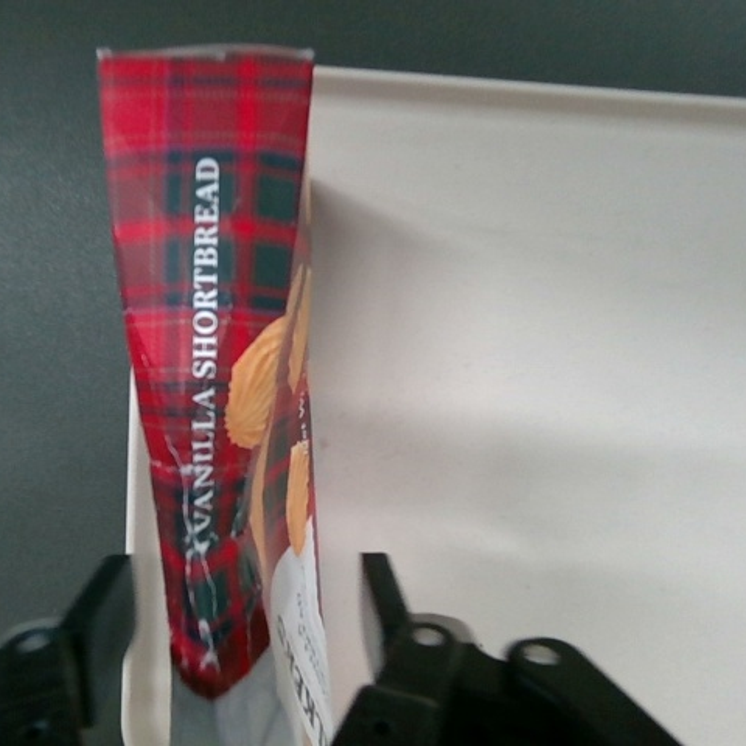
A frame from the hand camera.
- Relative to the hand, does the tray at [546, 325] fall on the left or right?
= right
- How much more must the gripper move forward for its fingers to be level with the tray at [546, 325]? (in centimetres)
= 7
